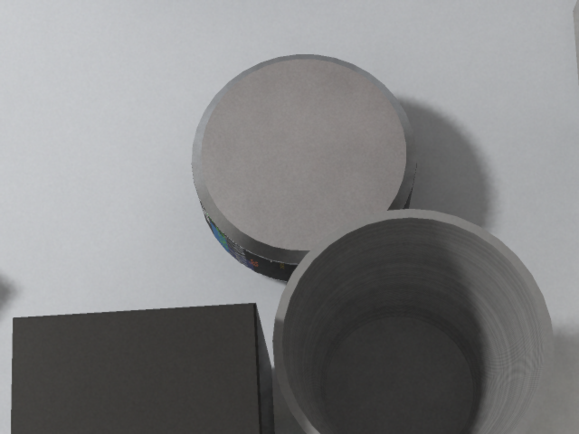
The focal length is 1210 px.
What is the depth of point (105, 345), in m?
0.368
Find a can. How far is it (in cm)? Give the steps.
Position in the image: (298, 157)
Endpoints: (204, 213), (395, 97)
Apparent span = sqrt((395 - 204)^2 + (213 - 97)^2) = 223 px
True span ≈ 8.5 cm
Distance from the camera = focal length * true span / apparent span = 1210 * 8.5 / 223 = 46.1 cm
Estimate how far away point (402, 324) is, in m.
0.464
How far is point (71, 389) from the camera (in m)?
0.364
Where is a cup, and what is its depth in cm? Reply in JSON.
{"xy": [412, 331], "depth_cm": 46.3}
